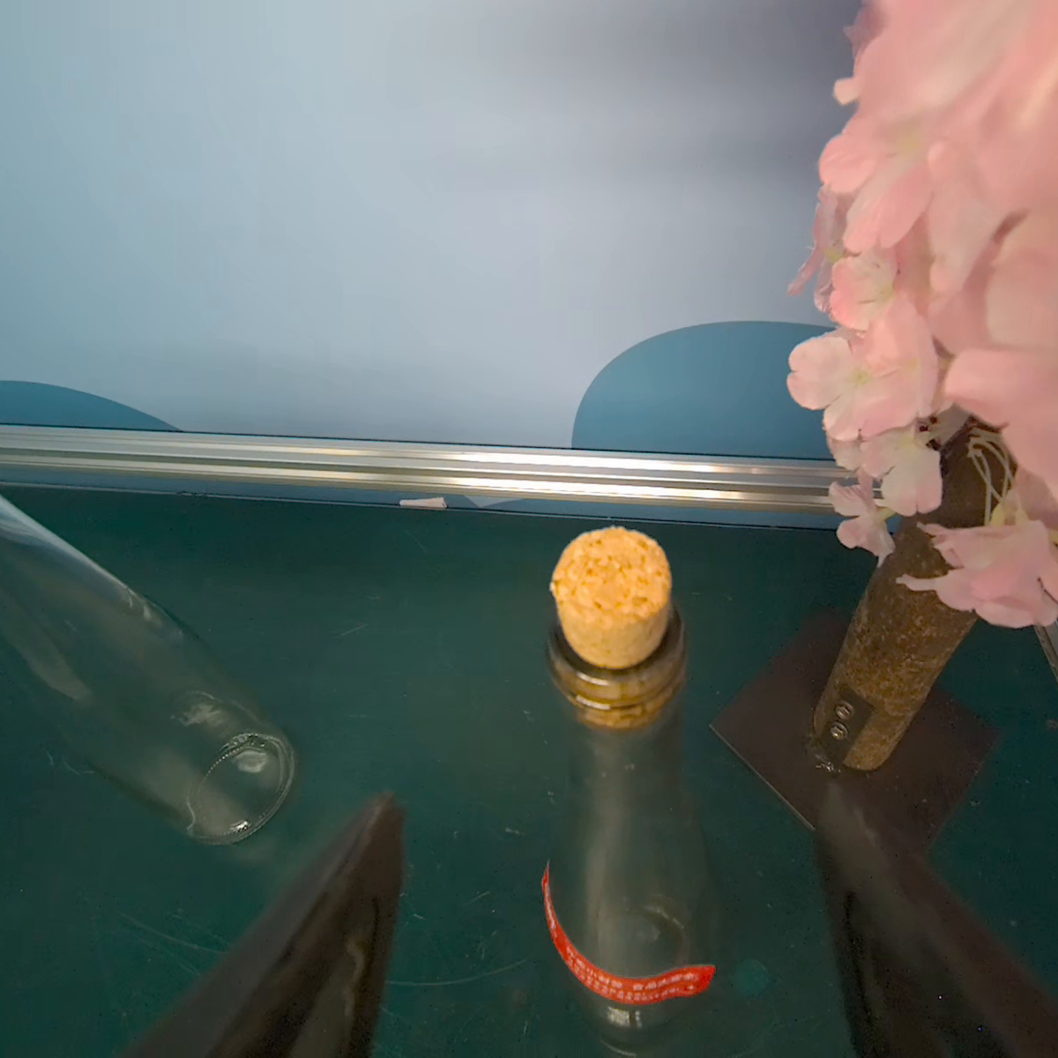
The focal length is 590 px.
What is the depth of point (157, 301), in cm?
52.9
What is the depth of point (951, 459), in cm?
19.5
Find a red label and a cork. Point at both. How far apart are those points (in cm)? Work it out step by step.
Red label: pixel (681, 982), depth ≈ 20.4 cm
Cork: pixel (611, 582), depth ≈ 10.5 cm
Difference across the image ≈ 14.5 cm
Depth difference = 20.4 - 10.5 = 9.9 cm
Total distance = √(difference across the image² + depth difference²) = √(14.5² + 9.9²) = 17.6 cm
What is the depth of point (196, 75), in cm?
40.4
